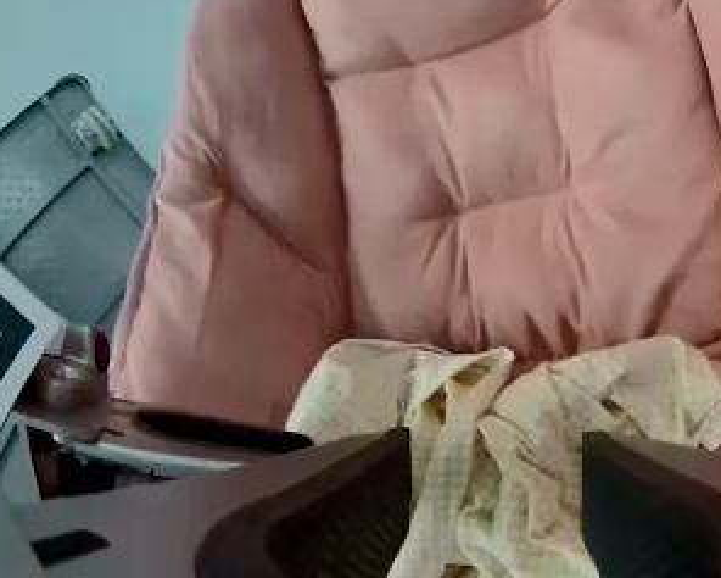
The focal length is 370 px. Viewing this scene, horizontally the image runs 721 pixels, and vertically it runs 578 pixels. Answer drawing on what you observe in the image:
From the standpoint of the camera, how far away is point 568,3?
0.645ft

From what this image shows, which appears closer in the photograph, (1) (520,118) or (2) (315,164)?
(1) (520,118)

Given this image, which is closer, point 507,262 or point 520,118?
point 520,118

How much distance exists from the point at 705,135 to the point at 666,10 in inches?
3.79

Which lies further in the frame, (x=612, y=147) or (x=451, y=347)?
(x=451, y=347)

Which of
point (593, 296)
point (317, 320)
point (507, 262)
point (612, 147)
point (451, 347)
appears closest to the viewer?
point (612, 147)

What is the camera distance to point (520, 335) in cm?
30.0

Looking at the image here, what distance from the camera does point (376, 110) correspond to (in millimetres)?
340

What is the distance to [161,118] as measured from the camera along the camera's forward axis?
4.466 feet

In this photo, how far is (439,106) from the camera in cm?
30.1

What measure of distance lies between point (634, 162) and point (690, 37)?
3.92 inches

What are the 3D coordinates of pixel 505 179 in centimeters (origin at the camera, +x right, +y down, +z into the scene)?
(12.0, -9.4, 28.6)

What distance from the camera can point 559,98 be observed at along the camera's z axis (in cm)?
22.9

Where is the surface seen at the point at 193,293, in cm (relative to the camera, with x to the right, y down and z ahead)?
(-15.9, 0.6, 35.9)

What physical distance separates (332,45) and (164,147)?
21.7cm

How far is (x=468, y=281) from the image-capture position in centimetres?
32.5

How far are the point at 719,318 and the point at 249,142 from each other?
44.0 centimetres

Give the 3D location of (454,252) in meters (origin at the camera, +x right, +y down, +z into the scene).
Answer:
(0.085, -0.033, 0.332)

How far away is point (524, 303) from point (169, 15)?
1.735 m

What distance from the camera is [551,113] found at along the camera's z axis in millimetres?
237

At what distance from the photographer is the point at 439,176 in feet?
1.052

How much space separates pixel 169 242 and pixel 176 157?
8.9cm

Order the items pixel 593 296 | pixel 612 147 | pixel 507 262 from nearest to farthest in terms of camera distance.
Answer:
pixel 612 147
pixel 593 296
pixel 507 262
